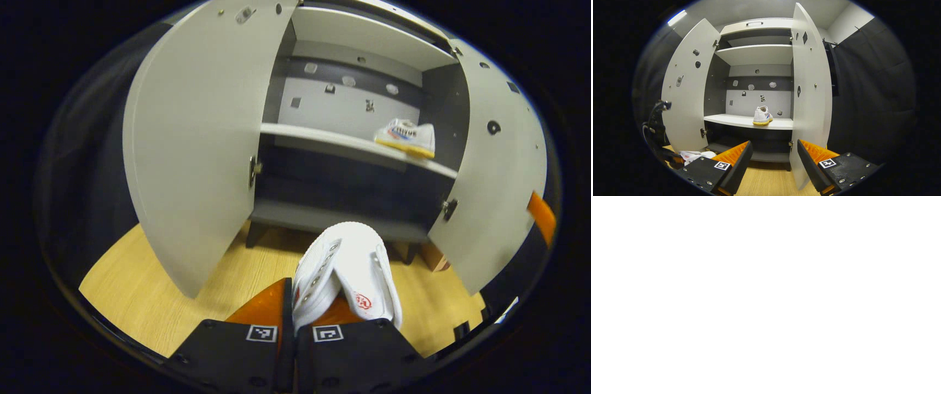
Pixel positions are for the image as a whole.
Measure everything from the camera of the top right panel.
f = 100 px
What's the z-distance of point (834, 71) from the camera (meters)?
~0.78 m
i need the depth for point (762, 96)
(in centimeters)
~70 cm
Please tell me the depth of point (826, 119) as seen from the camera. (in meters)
~0.12 m
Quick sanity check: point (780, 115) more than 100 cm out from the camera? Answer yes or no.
no
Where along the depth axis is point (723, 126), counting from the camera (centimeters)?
~67 cm
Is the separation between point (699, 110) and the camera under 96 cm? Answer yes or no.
yes
